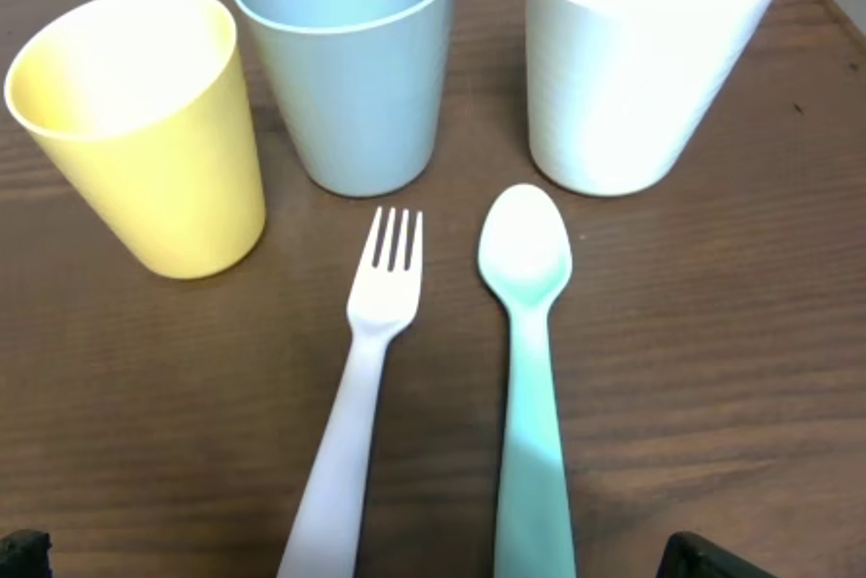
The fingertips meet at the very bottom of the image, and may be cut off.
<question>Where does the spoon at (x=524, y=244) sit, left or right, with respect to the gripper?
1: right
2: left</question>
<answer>1</answer>
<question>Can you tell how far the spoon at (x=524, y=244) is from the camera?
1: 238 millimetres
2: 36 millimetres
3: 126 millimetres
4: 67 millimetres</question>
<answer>1</answer>
